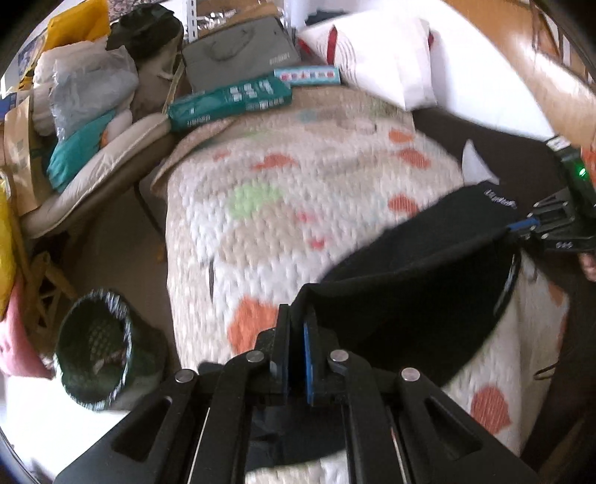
> In this picture, how far from the camera is the spot at (278, 105)?
A) 0.84 m
B) 0.52 m
B
> What's the range from the camera to the spot at (169, 226)?
A) 0.21 m
B) 0.38 m
B
> am i right that the spot at (403, 142) is further from camera than the spot at (194, 286)
A) No
B) Yes
B
